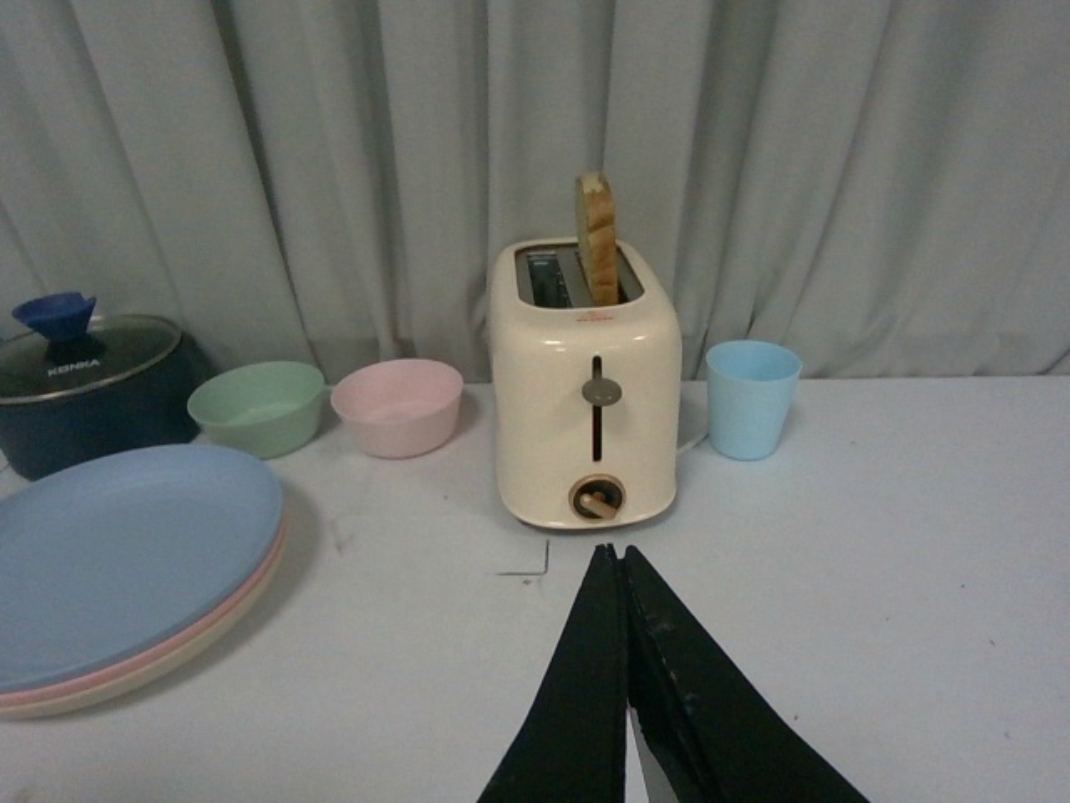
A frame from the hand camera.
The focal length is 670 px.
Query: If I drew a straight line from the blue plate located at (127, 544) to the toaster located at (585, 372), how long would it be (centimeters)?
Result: 35.3 cm
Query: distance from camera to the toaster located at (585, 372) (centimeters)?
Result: 41.5 cm
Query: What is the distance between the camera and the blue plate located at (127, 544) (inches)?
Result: 18.8 in
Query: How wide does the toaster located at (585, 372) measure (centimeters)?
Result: 12.4 cm
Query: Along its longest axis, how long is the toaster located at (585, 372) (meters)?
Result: 0.201 m
